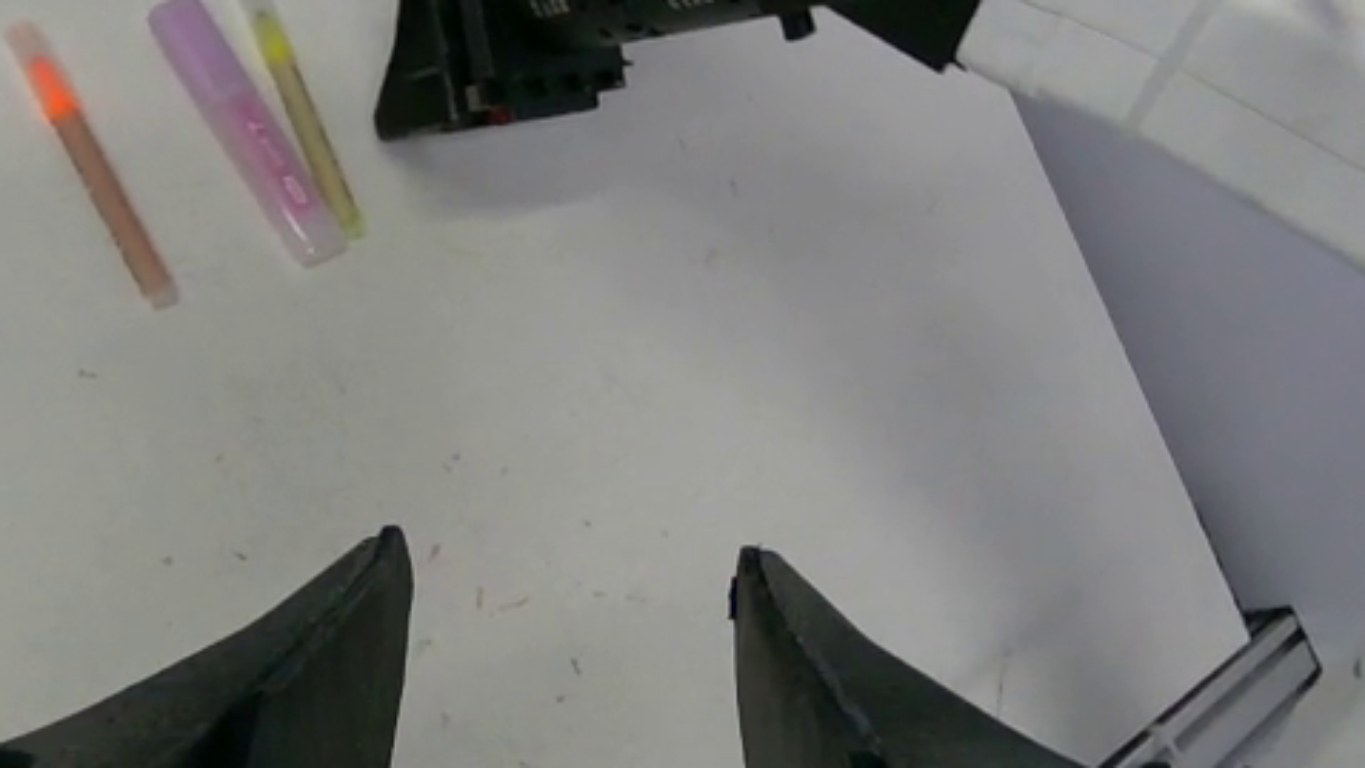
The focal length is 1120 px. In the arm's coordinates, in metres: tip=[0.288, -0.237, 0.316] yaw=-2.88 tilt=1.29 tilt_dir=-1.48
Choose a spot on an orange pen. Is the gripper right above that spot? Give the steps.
Orange pen: at (55, 92)
Going straight down, the gripper lands at: (175, 738)
Offset right in the image ~ -0.081 m
Offset up in the image ~ 0.235 m
Image right, in the arm's axes = (cos(yaw), sin(yaw)) = (cos(-2.88), sin(-2.88)) = (-0.966, -0.259)
Image up, in the arm's axes = (-sin(yaw), cos(yaw)) = (0.259, -0.966)
Move = offset right * image right + offset up * image up = -0.081 * (-0.966, -0.259) + 0.235 * (0.259, -0.966) = (0.139, -0.206) m
Goal = tip + move = (0.288, -0.237) + (0.139, -0.206) = (0.427, -0.443) m
Distance to move = sqrt(0.139**2 + (-0.206)**2) = 0.249 m
Lined up (within 0.02 m)? 0.249 >= 0.02, so no
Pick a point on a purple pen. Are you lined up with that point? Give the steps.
Purple pen: at (195, 44)
Going straight down, the gripper lands at: (175, 738)
Offset right in the image ~ -0.036 m
Offset up in the image ~ 0.266 m
Image right, in the arm's axes = (cos(yaw), sin(yaw)) = (cos(-2.88), sin(-2.88)) = (-0.966, -0.259)
Image up, in the arm's axes = (-sin(yaw), cos(yaw)) = (0.259, -0.966)
Move = offset right * image right + offset up * image up = -0.036 * (-0.966, -0.259) + 0.266 * (0.259, -0.966) = (0.104, -0.248) m
Goal = tip + move = (0.288, -0.237) + (0.104, -0.248) = (0.392, -0.485) m
Distance to move = sqrt(0.104**2 + (-0.248)**2) = 0.269 m
Lined up (within 0.02 m)? 0.269 >= 0.02, so no
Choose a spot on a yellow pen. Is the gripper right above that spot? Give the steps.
Yellow pen: at (269, 35)
Going straight down, the gripper lands at: (175, 738)
Offset right in the image ~ -0.007 m (measured parallel to the ground, though from here the point appears right of the landing spot)
Offset up in the image ~ 0.293 m
Image right, in the arm's axes = (cos(yaw), sin(yaw)) = (cos(-2.88), sin(-2.88)) = (-0.966, -0.259)
Image up, in the arm's axes = (-sin(yaw), cos(yaw)) = (0.259, -0.966)
Move = offset right * image right + offset up * image up = -0.007 * (-0.966, -0.259) + 0.293 * (0.259, -0.966) = (0.083, -0.281) m
Goal = tip + move = (0.288, -0.237) + (0.083, -0.281) = (0.371, -0.518) m
Distance to move = sqrt(0.083**2 + (-0.281)**2) = 0.293 m
Lined up (within 0.02 m)? 0.293 >= 0.02, so no
